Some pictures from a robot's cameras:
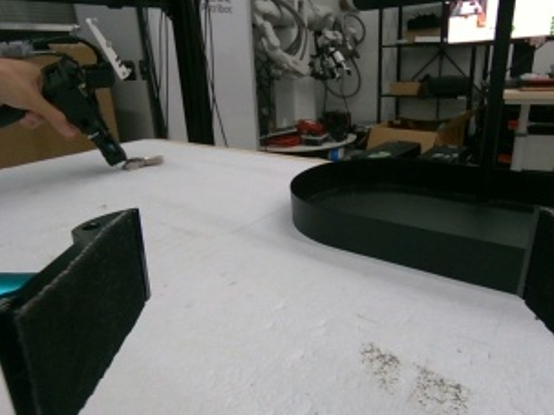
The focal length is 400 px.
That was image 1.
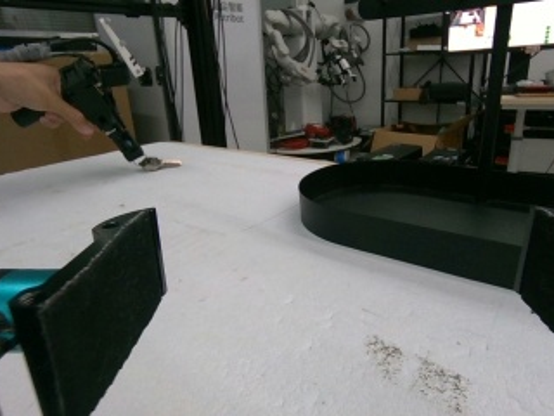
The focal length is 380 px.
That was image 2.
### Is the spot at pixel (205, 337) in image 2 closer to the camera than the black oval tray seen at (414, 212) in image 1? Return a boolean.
true

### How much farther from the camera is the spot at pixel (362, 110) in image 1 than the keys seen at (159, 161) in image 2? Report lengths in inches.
111.6 in

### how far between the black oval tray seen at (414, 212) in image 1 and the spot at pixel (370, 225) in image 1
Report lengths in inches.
3.9 in

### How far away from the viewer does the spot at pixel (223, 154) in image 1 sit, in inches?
24.2 in

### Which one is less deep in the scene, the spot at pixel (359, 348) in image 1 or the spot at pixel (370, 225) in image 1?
the spot at pixel (359, 348) in image 1

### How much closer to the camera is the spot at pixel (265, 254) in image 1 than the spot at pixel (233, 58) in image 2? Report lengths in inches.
90.0 in

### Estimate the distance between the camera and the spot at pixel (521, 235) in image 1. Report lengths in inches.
11.5 in

